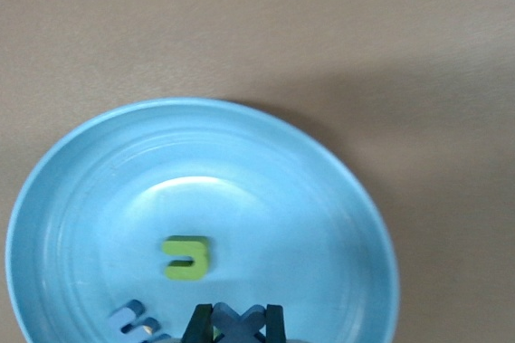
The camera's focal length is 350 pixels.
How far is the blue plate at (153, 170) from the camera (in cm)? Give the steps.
Real span ≈ 18.4 cm
Edges: (7, 240), (383, 226)
Span in the image = sqrt((383 - 7)^2 + (240 - 226)^2) = 376 px
Depth = focal length * real span / span in the image = 350 * 18.4 / 376 = 17.1 cm
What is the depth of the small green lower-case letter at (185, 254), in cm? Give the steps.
Real span ≈ 2.4 cm
Edges: (185, 236), (185, 280)
Span in the image = 280 - 236 = 44 px
Depth = focal length * real span / span in the image = 350 * 2.4 / 44 = 19.1 cm
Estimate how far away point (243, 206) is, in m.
0.185
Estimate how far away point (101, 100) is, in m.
0.181
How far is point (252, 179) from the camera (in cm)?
17.9
